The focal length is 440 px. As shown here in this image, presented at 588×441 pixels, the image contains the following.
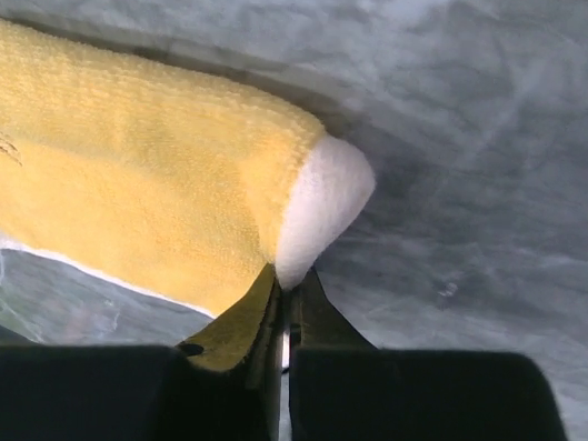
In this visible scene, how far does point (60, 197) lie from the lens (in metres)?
0.162

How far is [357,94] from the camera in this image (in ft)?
0.317

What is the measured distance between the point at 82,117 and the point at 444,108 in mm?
95

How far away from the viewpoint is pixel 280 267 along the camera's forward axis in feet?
0.404

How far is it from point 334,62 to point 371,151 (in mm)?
24

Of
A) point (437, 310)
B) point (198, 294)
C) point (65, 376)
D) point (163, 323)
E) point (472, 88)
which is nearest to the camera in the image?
point (65, 376)

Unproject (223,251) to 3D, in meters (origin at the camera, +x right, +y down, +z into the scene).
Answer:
(-0.024, 0.010, 0.149)

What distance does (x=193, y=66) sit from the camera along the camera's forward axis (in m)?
0.108

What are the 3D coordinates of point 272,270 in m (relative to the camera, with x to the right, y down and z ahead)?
(-0.006, 0.015, 0.130)

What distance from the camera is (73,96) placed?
0.118 meters

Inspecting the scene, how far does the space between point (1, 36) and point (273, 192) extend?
86mm

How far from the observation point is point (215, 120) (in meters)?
0.108

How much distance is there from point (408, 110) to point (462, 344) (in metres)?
0.092

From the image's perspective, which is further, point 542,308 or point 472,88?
point 542,308

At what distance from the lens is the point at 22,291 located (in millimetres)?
291

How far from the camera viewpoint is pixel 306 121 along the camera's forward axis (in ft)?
0.335

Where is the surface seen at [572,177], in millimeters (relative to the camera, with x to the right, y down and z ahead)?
(60, -9, 91)

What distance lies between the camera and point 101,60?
11.3 cm

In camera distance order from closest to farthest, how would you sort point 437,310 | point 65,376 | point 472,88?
point 65,376 < point 472,88 < point 437,310

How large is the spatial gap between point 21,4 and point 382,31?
9.6cm

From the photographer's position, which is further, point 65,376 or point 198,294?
point 198,294

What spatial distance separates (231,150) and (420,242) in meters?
0.058

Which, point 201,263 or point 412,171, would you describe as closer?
point 412,171
